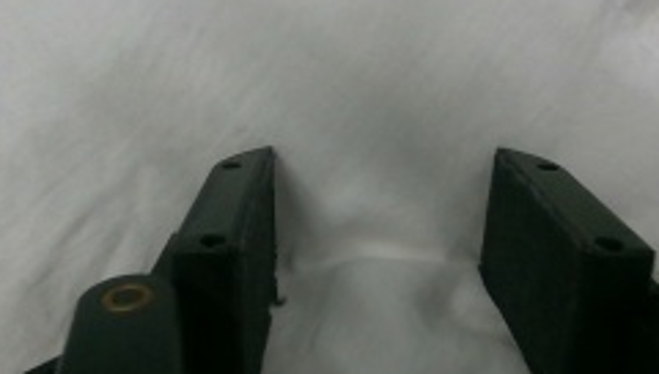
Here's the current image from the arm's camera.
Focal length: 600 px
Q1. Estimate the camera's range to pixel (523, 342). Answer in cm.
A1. 9.2 cm

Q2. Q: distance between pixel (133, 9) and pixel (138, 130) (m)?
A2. 0.036 m

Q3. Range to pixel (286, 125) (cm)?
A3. 14.9 cm

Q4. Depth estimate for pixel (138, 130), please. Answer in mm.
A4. 154 mm

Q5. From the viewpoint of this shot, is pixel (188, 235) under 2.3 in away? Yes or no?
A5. no

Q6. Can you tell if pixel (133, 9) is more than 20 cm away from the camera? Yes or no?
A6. no

